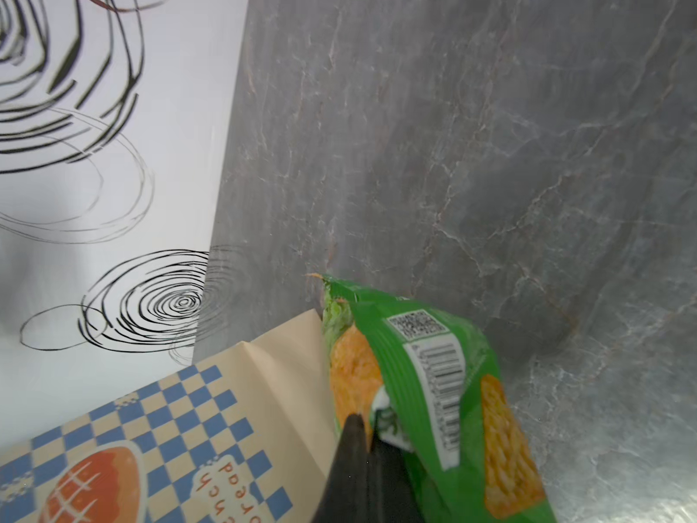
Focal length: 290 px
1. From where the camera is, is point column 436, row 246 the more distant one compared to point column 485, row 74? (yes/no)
yes
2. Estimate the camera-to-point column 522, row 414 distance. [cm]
16.1 centimeters
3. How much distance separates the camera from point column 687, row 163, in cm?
10.5 centimeters
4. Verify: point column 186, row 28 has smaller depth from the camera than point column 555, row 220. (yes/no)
no
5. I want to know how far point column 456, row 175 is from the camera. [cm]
17.7 centimeters
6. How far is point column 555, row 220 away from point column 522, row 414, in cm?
10.3 centimeters
